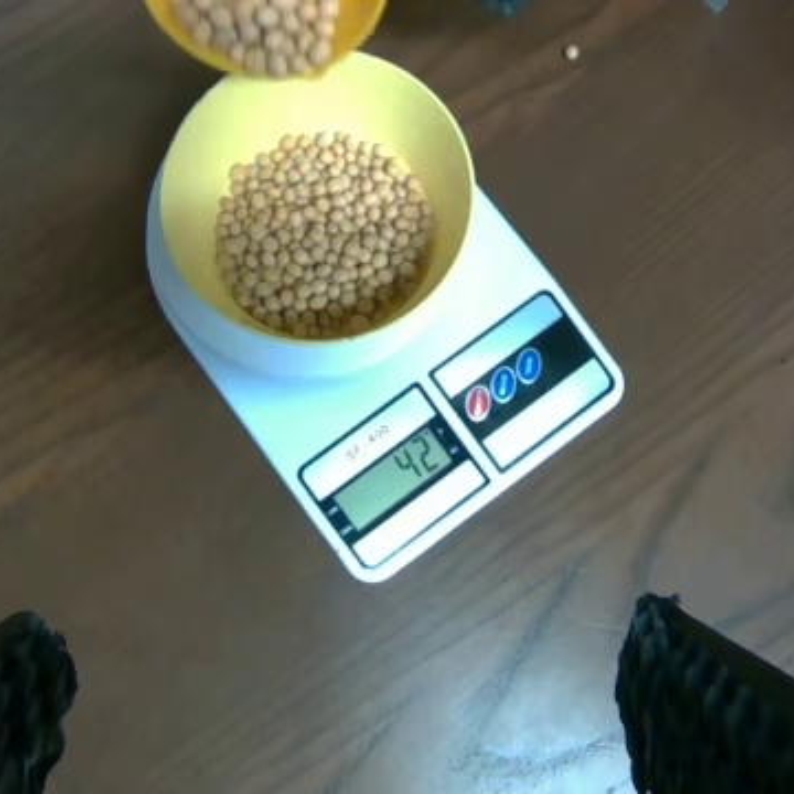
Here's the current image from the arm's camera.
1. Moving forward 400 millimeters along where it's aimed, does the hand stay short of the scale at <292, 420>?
No
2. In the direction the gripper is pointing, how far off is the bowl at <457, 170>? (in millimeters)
About 215 millimeters
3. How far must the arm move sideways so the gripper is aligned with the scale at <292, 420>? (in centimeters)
Left 2 centimeters
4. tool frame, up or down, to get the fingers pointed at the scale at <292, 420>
Down
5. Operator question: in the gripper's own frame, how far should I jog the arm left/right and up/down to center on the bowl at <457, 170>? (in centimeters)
Right 4 centimeters, up 3 centimeters
